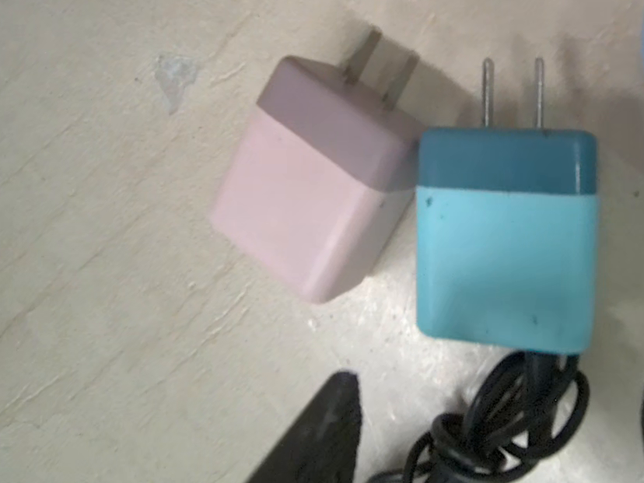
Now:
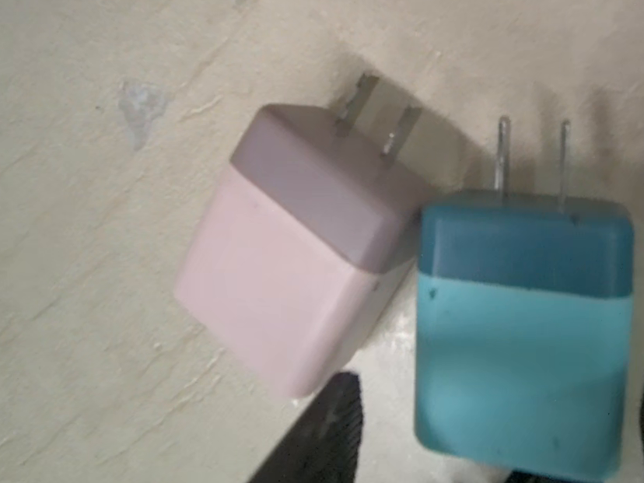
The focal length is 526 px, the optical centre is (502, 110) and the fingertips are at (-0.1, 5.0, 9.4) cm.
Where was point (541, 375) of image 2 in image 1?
[522, 264]
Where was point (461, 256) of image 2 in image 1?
[453, 169]
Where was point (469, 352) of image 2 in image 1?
[462, 249]
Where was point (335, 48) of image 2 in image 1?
[344, 16]
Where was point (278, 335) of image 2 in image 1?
[300, 247]
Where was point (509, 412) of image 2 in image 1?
[496, 297]
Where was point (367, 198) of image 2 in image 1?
[374, 127]
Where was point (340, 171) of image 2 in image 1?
[350, 106]
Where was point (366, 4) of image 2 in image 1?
out of view
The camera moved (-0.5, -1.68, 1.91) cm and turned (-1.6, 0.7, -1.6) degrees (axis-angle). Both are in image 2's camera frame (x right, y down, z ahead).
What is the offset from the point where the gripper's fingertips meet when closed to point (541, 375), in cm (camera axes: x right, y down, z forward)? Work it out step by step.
In image 1: (522, 264)
Lens distortion: small
Corrected for the turn = (522, 264) rotated by (1.6, -0.7, 1.6) degrees = (511, 249)
Shift in y = 249 - 375 = -126 px
Pixels from centre = 249 - 110 = 139 px
Depth = (focal length * move down - pixels from centre * move ahead) / shift = (526 * (-1.68) - 139 * 1.91) / (-126) = (-883.68 - 265.49) / (-126) = -1149.17 / (-126) = 9.1 cm
Right of the camera ≈ 0.7 cm
Down from the camera ≈ 4.3 cm
From the fingertips = (right, down, depth) - fingertips = (0.7, 4.3, 9.1) - (-0.1, 5.0, 9.4) = (0.8, -0.7, -0.3) cm
Between the fingers? yes
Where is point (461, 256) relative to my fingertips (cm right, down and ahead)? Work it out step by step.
In image 1: (453, 169)
Lens distortion: small
Corrected for the turn = (453, 169) rotated by (1.6, -0.7, 1.6) degrees = (445, 153)
Shift in y = 153 - 256 = -103 px
Pixels from centre = 153 - 110 = 43 px
Depth = (focal length * move down - pixels from centre * move ahead) / shift = (526 * (-1.68) - 43 * 1.91) / (-103) = (-883.68 - 82.13) / (-103) = -965.81 / (-103) = 9.4 cm
Right of the camera ≈ -0.7 cm
Down from the camera ≈ 2.4 cm
From the fingertips = (right, down, depth) - fingertips = (-0.7, 2.4, 9.4) - (-0.1, 5.0, 9.4) = (-0.6, -2.6, 0.0) cm
Between the fingers? no
